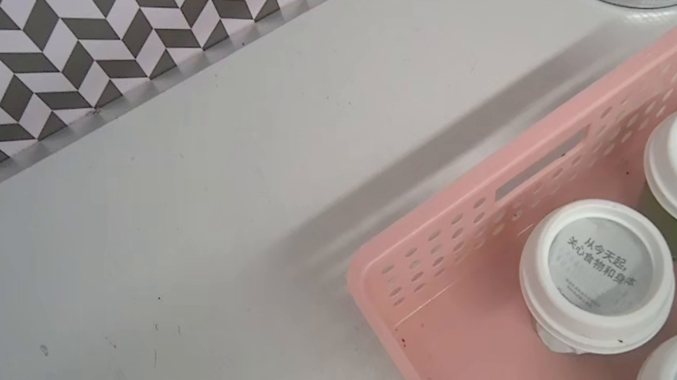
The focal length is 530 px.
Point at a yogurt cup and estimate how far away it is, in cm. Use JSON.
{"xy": [598, 270], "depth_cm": 26.5}
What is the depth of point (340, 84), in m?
0.414
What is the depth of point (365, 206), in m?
0.372
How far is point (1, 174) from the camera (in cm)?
43.0
